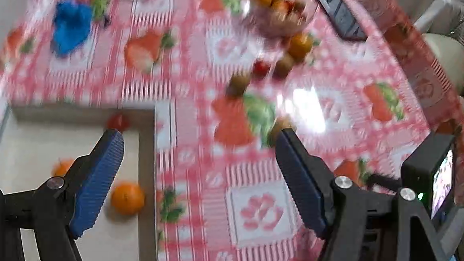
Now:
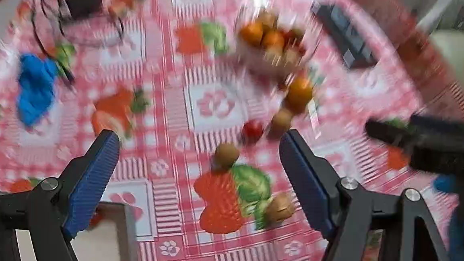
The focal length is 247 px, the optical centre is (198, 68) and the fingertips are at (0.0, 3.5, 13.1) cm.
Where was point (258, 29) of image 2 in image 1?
out of view
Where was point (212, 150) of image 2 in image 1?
[226, 80]
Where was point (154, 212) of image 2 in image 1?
[175, 125]
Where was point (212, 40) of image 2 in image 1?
[229, 4]
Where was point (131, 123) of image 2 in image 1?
[159, 56]
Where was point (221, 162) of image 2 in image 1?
[234, 89]
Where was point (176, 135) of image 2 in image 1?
[197, 67]
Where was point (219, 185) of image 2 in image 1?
[232, 108]
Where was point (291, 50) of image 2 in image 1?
[294, 13]
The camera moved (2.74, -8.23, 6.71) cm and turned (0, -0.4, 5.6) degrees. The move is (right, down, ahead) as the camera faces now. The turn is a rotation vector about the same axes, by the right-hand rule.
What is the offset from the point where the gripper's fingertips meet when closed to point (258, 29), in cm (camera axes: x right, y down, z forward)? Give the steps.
Same point in image 1: out of view, so can't triangulate
Depth ≈ 33.2 cm
Right of the camera = (x − centre x) × depth ÷ focal length = (258 − 198) × 33.2 ÷ 247 = 8.1 cm
Down from the camera = (y − centre y) × depth ÷ focal length = (29 − 68) × 33.2 ÷ 247 = -5.2 cm
From the fingertips = (right, down, depth) − fingertips = (8.1, -5.2, 33.2) − (0.0, 3.5, 13.1) = (8.1, -8.7, 20.1) cm
Between the fingers? no
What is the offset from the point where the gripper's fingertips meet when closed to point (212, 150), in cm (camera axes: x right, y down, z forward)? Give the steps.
Same point in image 1: (226, 80)
Lens distortion: small
With the camera's turn undone = (226, 80) rotated by (0, 0.4, -5.6) degrees = (229, 77)
Shift in y = 77 − 150 = -73 px
Pixels from centre = 77 − 68 = 9 px
Depth = (focal length × move down − pixels from centre × move ahead) ÷ shift = (247 × (-8.23) − 9 × 6.71) ÷ (-73) = (-2032.81 − 60.39) ÷ (-73) = -2093.2 ÷ (-73) = 28.7 cm
Right of the camera ≈ 1.7 cm
Down from the camera ≈ 9.9 cm
From the fingertips = (right, down, depth) − fingertips = (1.7, 9.9, 28.7) − (0.0, 3.5, 13.1) = (1.7, 6.4, 15.6) cm
Between the fingers? no
